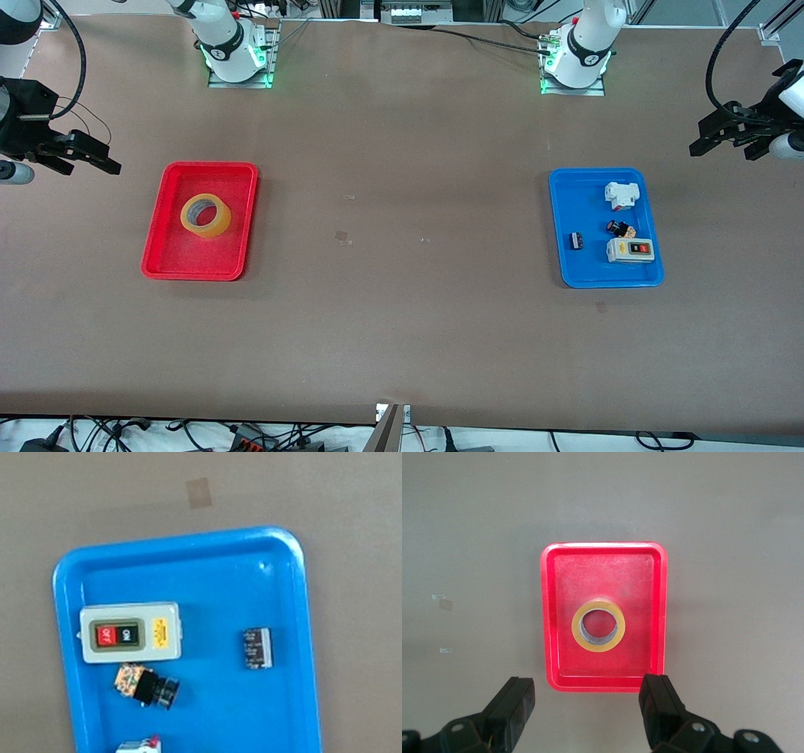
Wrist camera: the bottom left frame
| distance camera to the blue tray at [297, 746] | 600 mm |
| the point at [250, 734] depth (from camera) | 607 mm |
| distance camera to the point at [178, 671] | 607 mm |
